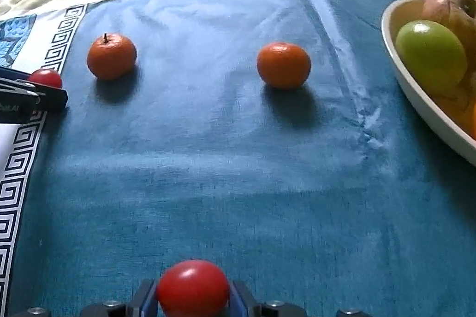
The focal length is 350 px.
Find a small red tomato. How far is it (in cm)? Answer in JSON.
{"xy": [193, 291], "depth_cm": 13.3}
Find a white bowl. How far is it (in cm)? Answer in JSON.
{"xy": [416, 90], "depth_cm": 17.2}
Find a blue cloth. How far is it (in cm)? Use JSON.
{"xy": [232, 181], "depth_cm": 20.1}
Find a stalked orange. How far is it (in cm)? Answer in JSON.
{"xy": [112, 51], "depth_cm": 23.6}
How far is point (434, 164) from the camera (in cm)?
18.2
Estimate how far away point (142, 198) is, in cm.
20.5
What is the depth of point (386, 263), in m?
0.164
